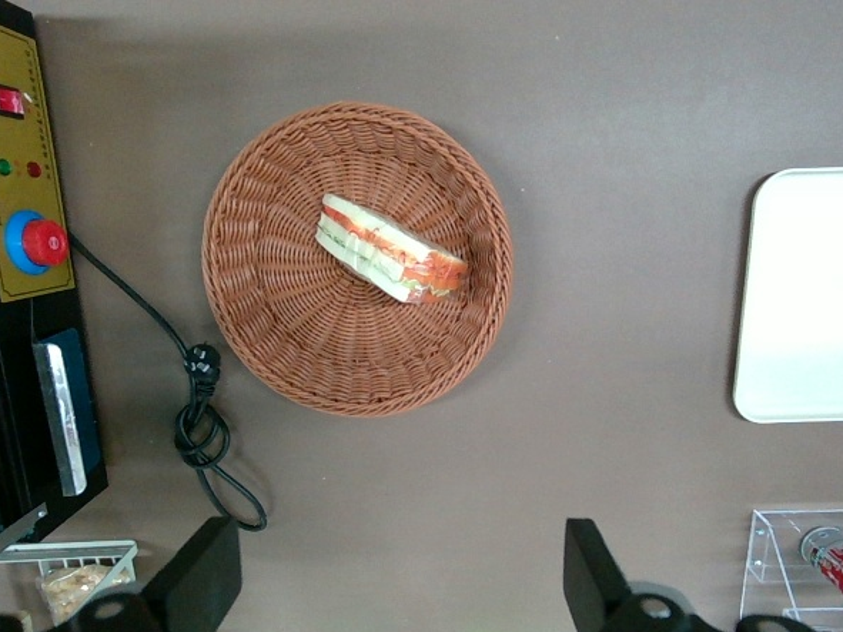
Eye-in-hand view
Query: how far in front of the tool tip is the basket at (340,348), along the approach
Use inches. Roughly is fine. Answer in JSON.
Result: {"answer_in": 17}
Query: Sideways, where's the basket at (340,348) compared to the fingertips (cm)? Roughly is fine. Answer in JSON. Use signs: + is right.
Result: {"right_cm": -10}
